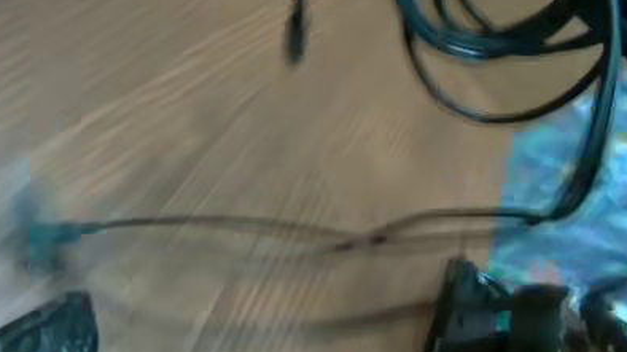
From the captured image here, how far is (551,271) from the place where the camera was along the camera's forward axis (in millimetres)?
1095

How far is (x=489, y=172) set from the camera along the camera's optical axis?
76.8 centimetres

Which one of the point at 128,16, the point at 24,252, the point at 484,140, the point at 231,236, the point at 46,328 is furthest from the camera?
the point at 484,140

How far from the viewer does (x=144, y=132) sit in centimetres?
42.6

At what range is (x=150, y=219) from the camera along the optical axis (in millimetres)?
398

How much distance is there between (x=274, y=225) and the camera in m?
0.47

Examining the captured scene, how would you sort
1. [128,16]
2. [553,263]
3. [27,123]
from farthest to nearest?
1. [553,263]
2. [128,16]
3. [27,123]

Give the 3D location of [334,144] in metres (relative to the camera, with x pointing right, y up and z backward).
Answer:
(0.024, 0.036, -0.571)

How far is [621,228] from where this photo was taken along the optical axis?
3.179 feet

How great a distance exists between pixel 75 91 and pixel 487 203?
548 mm

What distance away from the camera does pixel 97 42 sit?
1.423 feet

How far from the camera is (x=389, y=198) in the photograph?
1.933ft

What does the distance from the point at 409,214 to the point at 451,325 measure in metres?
0.14

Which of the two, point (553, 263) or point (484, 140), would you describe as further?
point (553, 263)

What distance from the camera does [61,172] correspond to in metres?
0.37

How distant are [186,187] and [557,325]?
1.014 ft

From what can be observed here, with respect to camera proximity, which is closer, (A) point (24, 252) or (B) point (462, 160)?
(A) point (24, 252)

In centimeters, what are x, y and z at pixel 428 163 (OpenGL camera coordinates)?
(15.2, 1.7, -67.5)

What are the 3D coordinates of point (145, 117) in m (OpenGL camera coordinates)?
(-0.139, 0.049, -0.434)

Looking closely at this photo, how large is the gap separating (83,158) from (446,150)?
1.594 feet

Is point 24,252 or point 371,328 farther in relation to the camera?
point 371,328

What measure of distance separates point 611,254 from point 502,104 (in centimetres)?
39.4

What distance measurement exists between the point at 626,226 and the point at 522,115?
0.31 m
